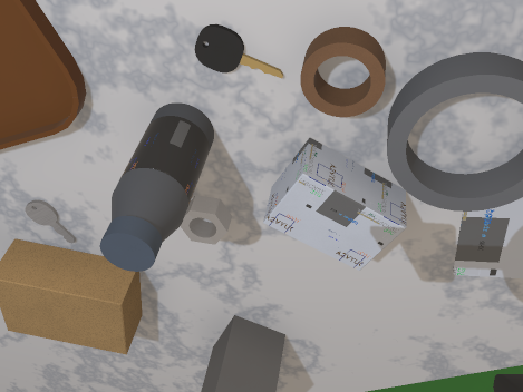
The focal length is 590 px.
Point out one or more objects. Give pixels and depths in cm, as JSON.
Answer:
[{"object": "bottle", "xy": [157, 186], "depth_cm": 32.7}, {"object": "key", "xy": [226, 51], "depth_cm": 35.0}, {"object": "card", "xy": [502, 238], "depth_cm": 41.3}, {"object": "box", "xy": [336, 205], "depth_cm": 36.8}, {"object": "nut", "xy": [202, 226], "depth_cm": 44.9}]

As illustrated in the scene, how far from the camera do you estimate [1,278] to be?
18.70 inches

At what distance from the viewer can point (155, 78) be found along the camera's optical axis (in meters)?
0.38

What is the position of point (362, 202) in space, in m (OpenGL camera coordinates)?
(0.063, -0.004, -0.366)

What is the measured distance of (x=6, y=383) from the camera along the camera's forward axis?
0.70m

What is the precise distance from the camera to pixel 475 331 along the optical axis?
0.49 metres

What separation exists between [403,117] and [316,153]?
0.06 metres

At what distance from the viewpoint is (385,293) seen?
1.556 feet

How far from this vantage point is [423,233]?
42.3 centimetres

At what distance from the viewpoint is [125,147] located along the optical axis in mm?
418

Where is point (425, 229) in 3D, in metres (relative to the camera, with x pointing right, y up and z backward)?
(0.118, -0.024, -0.421)

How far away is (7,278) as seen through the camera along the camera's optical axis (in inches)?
18.72
